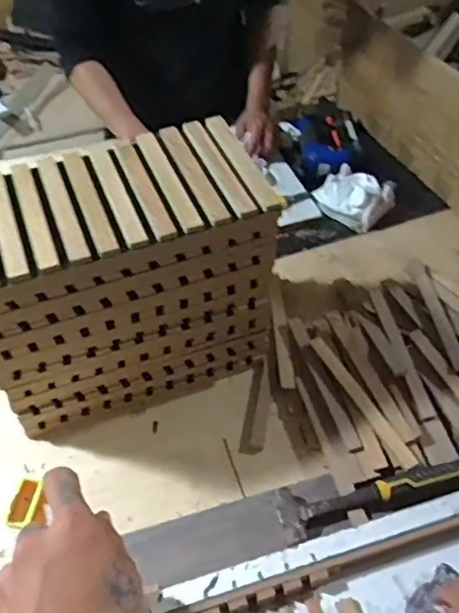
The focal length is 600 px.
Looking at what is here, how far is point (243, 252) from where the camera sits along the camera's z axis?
27.20 inches

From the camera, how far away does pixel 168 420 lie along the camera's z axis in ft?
2.740

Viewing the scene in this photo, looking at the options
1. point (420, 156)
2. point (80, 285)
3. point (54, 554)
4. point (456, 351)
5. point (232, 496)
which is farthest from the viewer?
point (420, 156)

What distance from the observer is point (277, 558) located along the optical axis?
668mm

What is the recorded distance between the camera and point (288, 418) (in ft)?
2.759

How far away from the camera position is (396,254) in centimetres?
106.9

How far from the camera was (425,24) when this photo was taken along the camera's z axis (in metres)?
1.190

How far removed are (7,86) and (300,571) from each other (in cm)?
231.9

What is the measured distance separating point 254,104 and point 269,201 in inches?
21.56

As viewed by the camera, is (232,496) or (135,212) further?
(232,496)

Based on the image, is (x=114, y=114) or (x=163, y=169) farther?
(x=114, y=114)

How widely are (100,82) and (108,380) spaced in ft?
1.954

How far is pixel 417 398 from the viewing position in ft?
2.738

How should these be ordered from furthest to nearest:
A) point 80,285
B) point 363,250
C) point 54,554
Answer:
point 363,250 → point 80,285 → point 54,554

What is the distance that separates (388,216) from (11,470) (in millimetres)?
770

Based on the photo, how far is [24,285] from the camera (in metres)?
0.599

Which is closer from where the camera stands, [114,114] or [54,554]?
[54,554]

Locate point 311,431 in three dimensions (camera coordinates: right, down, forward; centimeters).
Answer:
(11.3, 17.4, 82.0)

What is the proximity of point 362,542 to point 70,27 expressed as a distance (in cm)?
110.2

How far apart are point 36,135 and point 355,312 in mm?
1724

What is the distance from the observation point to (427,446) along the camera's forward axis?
0.796 metres

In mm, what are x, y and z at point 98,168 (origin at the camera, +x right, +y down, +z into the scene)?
(-155, -163, 708)

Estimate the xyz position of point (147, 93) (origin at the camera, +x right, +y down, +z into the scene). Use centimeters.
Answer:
(-17.3, -45.0, 127.5)
